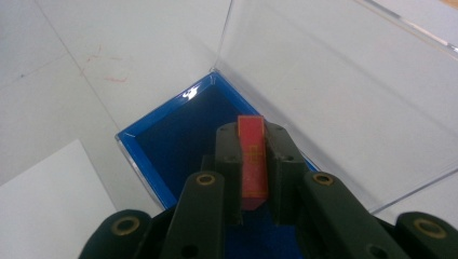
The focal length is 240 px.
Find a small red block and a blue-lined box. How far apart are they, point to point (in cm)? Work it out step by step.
Small red block: at (252, 162), depth ≈ 9.1 cm
Blue-lined box: at (162, 134), depth ≈ 15.4 cm
Difference across the image ≈ 5.3 cm
Depth difference = 15.4 − 9.1 = 6.3 cm
Total distance = √(difference across the image² + depth difference²) = √(5.3² + 6.3²) = 8.2 cm
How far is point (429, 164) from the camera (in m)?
0.15
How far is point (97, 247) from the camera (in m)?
0.05
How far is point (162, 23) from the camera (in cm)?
22.3
